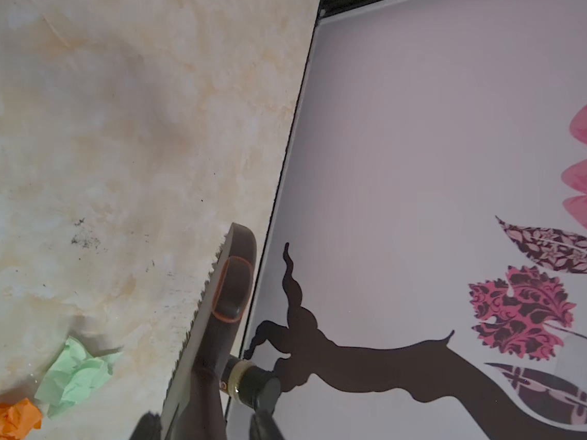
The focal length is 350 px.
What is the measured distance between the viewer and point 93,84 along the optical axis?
26.1 centimetres

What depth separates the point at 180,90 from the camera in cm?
34.0

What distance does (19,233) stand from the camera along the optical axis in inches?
8.72

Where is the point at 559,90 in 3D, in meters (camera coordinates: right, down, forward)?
(0.265, -0.124, 0.449)

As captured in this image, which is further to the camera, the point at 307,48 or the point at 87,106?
the point at 307,48

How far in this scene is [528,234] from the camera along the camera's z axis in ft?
1.408

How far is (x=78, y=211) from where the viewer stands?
0.852ft

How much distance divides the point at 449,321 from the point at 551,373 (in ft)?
0.284

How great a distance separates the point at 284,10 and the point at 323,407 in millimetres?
496

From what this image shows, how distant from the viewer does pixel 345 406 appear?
469 mm

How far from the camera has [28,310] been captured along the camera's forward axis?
232 millimetres

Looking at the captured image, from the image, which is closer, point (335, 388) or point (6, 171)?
point (6, 171)

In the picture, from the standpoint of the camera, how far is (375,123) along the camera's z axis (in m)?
0.539

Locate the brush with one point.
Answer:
(206, 367)

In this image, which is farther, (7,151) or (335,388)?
(335,388)

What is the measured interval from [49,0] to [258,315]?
18.09 inches

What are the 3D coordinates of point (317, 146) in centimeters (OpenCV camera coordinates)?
(3.0, -10.7, 57.4)

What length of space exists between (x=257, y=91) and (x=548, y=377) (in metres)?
0.405
